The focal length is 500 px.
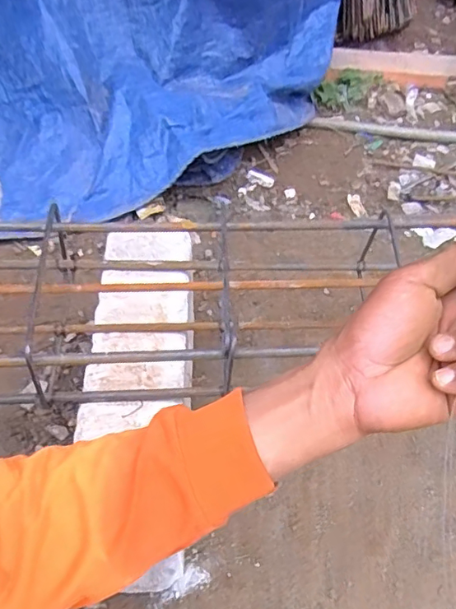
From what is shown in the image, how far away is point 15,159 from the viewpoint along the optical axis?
1014 millimetres

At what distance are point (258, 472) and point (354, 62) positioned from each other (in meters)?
1.238

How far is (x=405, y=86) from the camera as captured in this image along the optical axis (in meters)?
1.249

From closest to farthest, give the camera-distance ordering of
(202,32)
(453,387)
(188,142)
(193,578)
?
1. (453,387)
2. (193,578)
3. (188,142)
4. (202,32)

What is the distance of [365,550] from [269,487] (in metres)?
0.396

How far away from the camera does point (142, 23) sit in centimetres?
103.8

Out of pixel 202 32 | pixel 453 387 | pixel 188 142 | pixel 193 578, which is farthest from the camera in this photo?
pixel 202 32

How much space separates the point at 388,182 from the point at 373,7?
506mm

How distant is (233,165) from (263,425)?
0.839 metres

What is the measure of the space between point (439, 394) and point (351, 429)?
0.053 metres

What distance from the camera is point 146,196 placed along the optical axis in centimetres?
97.0

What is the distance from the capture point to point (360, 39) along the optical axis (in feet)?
4.465

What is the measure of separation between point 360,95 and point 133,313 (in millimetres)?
919

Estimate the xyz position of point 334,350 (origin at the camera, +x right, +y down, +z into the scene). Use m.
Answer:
(0.061, 0.028, 0.278)

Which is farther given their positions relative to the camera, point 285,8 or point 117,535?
point 285,8

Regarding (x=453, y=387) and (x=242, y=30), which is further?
(x=242, y=30)

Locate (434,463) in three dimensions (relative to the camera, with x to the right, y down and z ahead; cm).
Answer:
(29.0, 22.4, 64.1)

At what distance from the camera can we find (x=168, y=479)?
26.9 centimetres

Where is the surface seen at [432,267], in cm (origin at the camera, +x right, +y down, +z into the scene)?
(11.4, -1.9, 27.2)

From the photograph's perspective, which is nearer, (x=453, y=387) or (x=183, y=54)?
(x=453, y=387)

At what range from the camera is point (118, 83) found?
1.038 metres

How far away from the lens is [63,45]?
39.04 inches

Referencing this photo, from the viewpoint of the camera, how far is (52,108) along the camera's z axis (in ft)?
3.320
